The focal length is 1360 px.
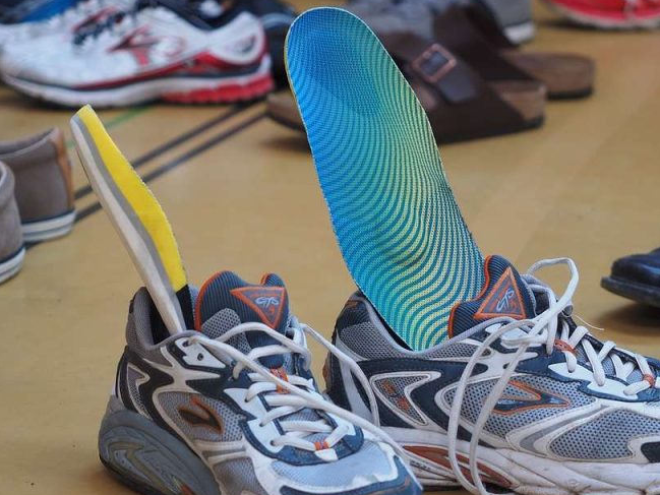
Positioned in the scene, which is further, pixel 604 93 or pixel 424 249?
pixel 604 93

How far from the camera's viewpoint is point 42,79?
2.51m

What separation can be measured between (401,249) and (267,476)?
302 millimetres

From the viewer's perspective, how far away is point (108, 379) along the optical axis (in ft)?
4.97

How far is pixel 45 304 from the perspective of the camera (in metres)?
1.74

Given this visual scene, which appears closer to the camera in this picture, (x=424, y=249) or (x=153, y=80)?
(x=424, y=249)

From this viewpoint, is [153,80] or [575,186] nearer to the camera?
[575,186]

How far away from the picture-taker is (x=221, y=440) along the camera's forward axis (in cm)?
116

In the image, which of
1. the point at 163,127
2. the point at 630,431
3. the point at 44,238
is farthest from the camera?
the point at 163,127

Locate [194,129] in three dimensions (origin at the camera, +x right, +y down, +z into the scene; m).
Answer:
(-0.24, -0.21, 2.47)

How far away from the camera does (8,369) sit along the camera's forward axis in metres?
1.56

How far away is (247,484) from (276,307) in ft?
0.54

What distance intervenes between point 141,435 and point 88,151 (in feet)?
0.87

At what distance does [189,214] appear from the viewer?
6.67 ft

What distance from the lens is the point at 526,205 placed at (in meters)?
2.03

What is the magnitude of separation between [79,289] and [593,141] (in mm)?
999

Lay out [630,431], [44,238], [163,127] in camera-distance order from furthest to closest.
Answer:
[163,127], [44,238], [630,431]

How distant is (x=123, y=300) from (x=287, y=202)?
0.42 m

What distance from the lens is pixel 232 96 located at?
259 centimetres

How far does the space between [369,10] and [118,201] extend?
4.97 feet

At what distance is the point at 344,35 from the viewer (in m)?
1.33

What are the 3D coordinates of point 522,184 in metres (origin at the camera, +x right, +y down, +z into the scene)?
(0.30, -0.10, 2.13)

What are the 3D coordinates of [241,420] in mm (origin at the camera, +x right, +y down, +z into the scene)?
(-74, 145, 1151)
